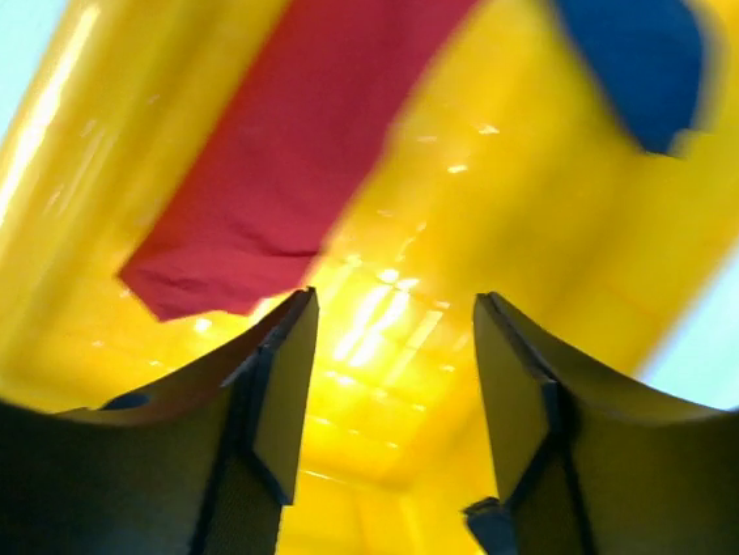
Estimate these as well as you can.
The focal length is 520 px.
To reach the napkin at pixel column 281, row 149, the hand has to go left.
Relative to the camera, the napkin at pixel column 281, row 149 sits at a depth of 0.188 metres.
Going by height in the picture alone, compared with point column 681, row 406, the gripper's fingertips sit higher.
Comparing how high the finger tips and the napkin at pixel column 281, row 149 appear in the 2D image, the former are lower.
